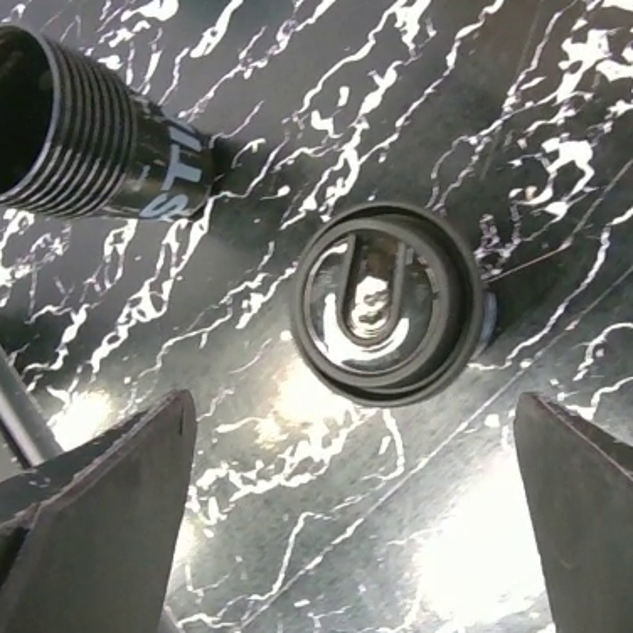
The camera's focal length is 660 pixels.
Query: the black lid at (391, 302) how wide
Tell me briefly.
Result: Something like 8.2 centimetres.
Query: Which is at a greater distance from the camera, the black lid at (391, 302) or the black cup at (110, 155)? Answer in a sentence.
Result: That would be the black cup.
